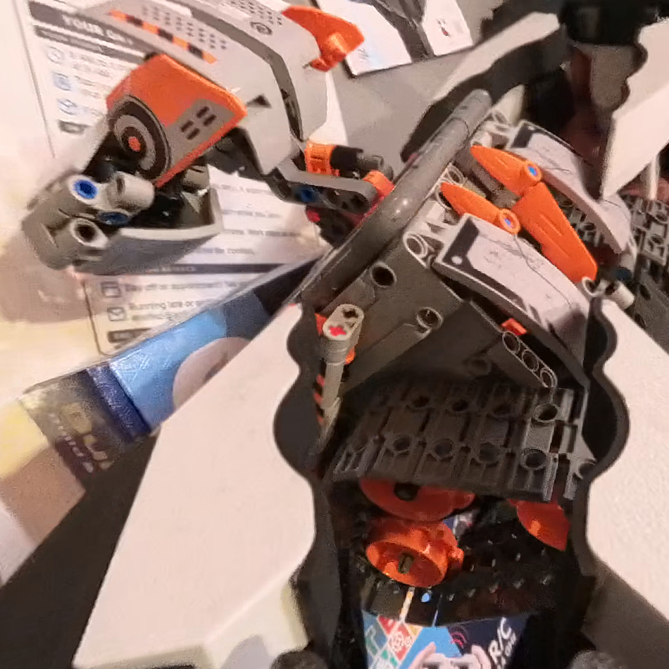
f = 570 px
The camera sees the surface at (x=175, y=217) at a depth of 190mm.
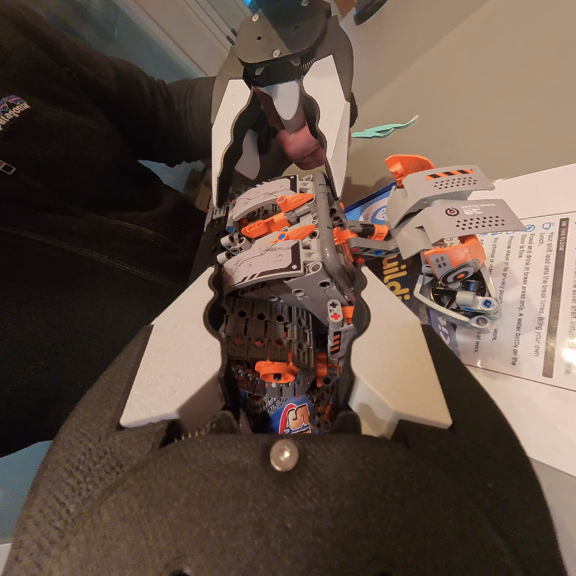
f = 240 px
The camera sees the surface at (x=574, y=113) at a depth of 204mm.
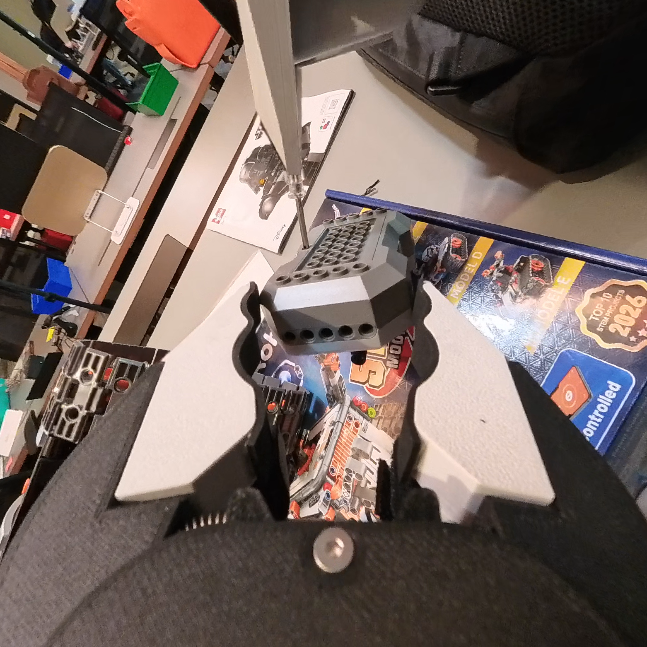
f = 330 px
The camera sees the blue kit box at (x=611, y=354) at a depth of 132mm.
